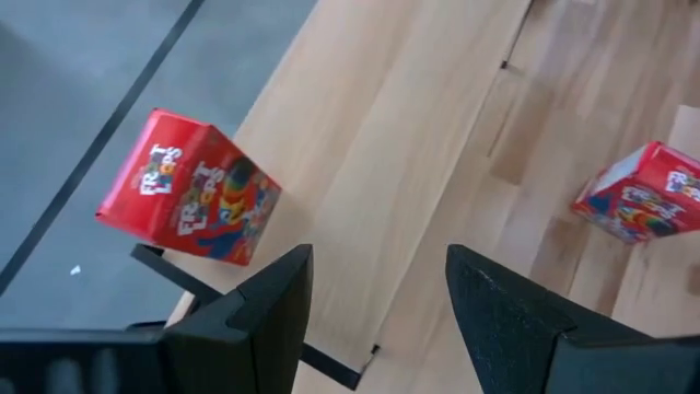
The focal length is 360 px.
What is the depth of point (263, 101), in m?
0.337
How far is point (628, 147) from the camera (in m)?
0.419
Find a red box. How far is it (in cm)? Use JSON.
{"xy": [193, 192], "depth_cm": 20.0}
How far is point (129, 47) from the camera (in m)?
1.778
